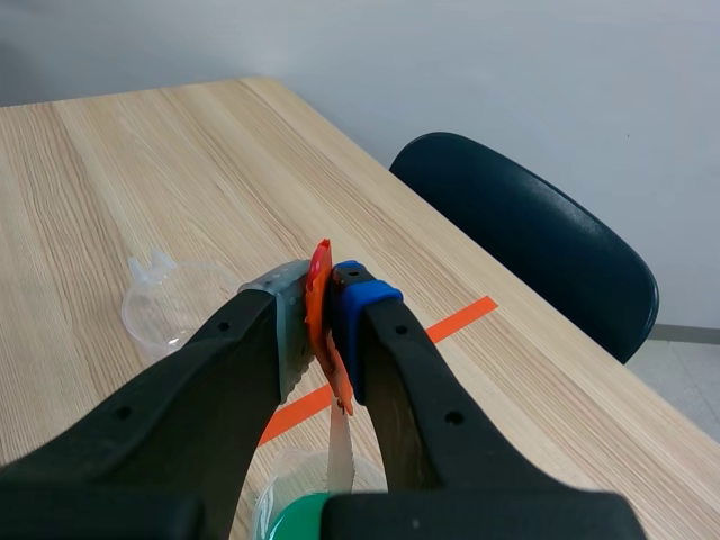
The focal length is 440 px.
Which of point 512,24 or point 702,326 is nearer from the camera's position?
point 512,24

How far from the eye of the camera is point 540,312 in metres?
0.536

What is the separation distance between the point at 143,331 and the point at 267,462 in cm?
15.4

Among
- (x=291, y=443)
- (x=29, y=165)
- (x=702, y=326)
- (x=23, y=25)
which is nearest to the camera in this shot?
(x=291, y=443)

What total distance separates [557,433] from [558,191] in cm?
32.8

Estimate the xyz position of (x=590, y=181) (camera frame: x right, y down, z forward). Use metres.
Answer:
(0.541, -0.209, 1.061)

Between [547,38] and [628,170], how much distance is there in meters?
0.407

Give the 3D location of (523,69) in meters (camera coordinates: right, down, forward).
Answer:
(0.312, -0.395, 0.869)

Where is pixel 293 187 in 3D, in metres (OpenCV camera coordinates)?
(-0.106, -0.115, 0.633)

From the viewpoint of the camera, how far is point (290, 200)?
611 mm

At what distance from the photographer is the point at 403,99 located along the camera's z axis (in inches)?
35.86

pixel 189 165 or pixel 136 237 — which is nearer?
pixel 136 237

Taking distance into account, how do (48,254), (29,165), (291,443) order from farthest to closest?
1. (29,165)
2. (48,254)
3. (291,443)

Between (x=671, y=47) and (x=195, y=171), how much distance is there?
0.908m

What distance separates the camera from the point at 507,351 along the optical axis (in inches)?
19.10

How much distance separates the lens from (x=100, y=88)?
0.868m

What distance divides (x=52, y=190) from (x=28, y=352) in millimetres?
250

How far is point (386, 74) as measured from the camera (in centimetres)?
87.4

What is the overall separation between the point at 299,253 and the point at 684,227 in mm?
1134

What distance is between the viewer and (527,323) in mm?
519

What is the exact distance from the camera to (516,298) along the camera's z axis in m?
0.546

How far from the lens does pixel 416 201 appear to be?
0.656 metres
